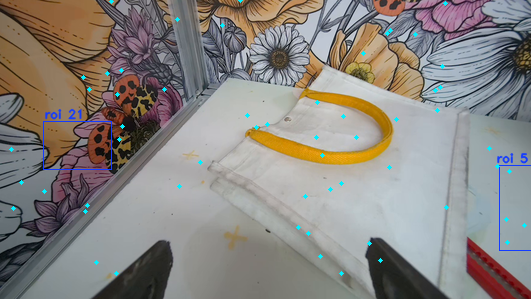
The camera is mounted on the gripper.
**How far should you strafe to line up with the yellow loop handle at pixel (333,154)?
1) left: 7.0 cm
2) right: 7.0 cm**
2

